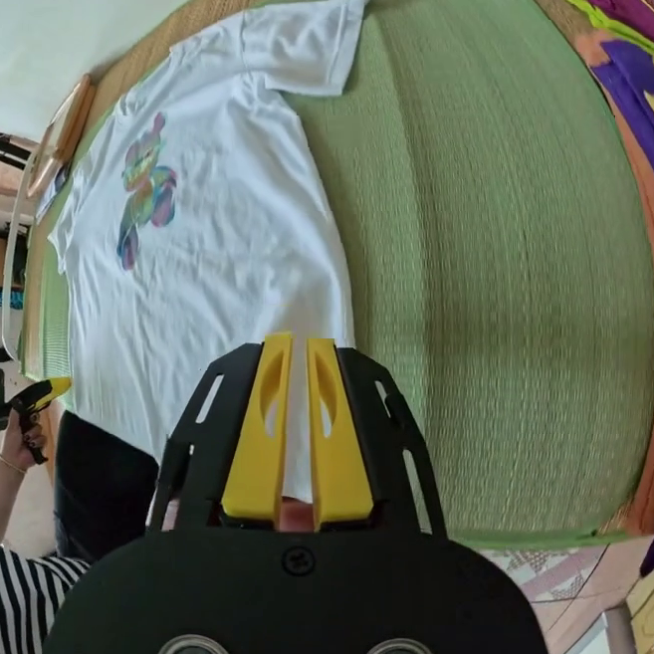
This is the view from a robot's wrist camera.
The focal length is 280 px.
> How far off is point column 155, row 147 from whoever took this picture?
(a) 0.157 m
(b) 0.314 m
(b)
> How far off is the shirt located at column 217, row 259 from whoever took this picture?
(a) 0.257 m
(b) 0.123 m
(a)
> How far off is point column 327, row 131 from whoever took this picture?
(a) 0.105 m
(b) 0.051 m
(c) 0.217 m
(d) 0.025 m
(c)
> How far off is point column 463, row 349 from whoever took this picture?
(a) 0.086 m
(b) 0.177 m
(b)
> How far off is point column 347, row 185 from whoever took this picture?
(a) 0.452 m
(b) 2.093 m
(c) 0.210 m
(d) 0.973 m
(c)
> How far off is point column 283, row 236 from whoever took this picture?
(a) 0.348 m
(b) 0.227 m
(b)
